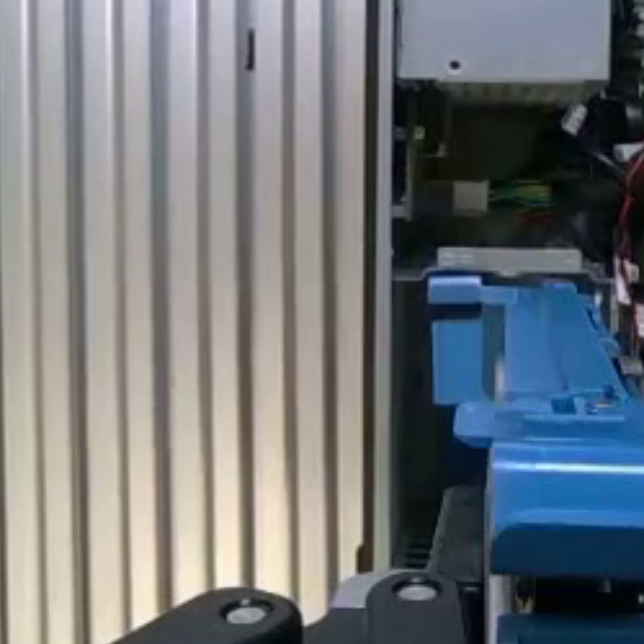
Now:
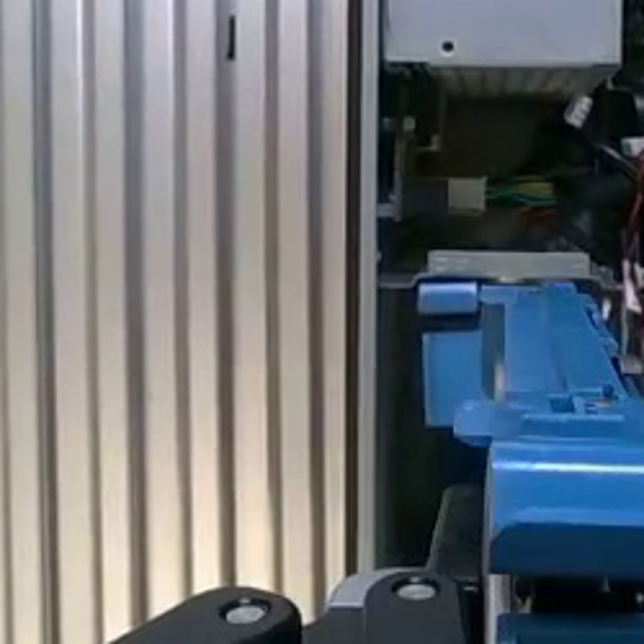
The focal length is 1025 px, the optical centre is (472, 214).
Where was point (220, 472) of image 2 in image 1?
[240, 455]
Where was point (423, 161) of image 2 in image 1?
[431, 165]
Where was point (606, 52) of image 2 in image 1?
[596, 70]
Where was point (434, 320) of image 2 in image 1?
[441, 309]
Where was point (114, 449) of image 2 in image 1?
[141, 433]
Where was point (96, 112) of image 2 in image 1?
[125, 119]
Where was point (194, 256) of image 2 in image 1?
[216, 253]
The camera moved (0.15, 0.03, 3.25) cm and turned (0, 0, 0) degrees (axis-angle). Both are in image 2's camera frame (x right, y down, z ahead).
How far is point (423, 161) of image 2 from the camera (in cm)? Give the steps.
Match in image 1: (431, 165)
Lens distortion: small
Without the rotation = (431, 165) rotated by (0, 0, 0) degrees = (431, 165)
Shift in x = 431 - 423 = 8 px, too small to triangulate
Estimated depth ≈ 31.2 cm
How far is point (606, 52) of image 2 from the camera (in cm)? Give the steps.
Match in image 1: (596, 70)
Lens distortion: small
Without the rotation = (596, 70) rotated by (0, 0, 0) degrees = (596, 70)
Shift in y = 70 - 52 = 18 px
Pixels from centre = 70 - 214 = -144 px
Depth = (focal length × move down - pixels from centre × move ahead) / shift = (1025 × 0.03 - (-144) × 3.25) / 18 = (30.75 - (-468)) / 18 = 498.75 / 18 = 27.7 cm
